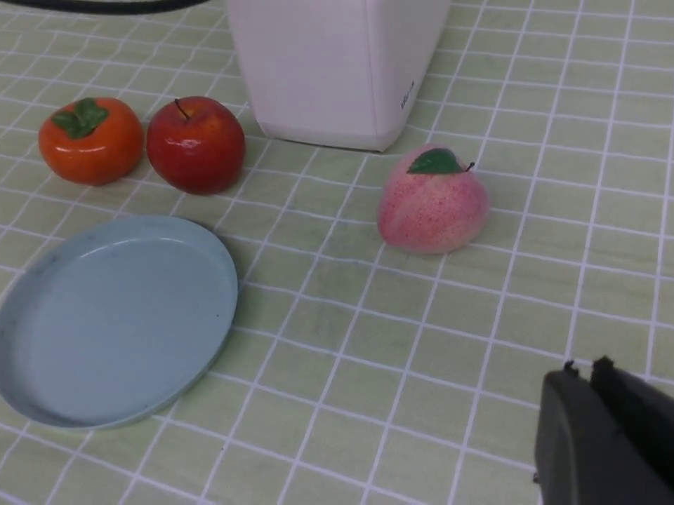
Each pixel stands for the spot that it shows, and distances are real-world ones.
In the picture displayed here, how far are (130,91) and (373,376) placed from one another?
0.435m

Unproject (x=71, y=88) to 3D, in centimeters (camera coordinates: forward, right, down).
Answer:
(70.6, -29.2, -18.1)

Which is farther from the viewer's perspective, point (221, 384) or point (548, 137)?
point (548, 137)

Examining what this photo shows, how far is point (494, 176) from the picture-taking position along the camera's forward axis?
0.521 metres

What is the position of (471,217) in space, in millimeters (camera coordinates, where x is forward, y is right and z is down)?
(435, 92, -24)

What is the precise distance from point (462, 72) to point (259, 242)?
26.2 centimetres

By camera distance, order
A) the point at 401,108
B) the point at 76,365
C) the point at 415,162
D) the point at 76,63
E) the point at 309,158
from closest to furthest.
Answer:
the point at 415,162 → the point at 76,365 → the point at 401,108 → the point at 309,158 → the point at 76,63

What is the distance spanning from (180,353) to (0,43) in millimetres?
565

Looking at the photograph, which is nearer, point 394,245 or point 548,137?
point 394,245

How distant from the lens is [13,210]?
0.594 metres

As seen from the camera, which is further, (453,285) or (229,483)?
(453,285)

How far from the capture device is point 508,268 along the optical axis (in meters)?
0.462

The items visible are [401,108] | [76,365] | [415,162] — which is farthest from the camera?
[401,108]

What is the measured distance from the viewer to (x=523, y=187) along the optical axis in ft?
1.669

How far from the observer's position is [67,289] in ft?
1.687

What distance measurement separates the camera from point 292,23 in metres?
0.457

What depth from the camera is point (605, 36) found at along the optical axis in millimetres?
608

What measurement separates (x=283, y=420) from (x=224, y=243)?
170 millimetres

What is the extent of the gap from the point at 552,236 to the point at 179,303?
28.5cm

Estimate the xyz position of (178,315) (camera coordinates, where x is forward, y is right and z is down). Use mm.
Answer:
(480, -120, 48)

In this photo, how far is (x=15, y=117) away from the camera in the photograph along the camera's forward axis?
689 mm

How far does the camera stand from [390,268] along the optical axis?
48.0 centimetres

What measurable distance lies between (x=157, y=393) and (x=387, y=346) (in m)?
0.163
